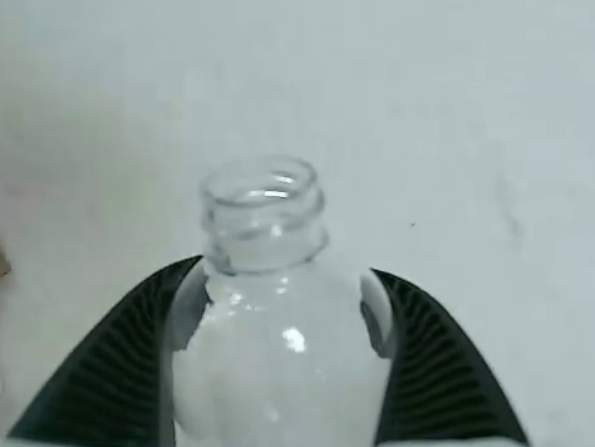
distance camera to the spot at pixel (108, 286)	267 millimetres
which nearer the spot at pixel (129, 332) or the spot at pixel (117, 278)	the spot at pixel (129, 332)
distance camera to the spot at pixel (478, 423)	88 millimetres
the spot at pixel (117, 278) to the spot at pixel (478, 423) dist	211 millimetres
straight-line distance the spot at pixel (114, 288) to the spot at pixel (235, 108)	101 millimetres
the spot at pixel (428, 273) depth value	260 millimetres
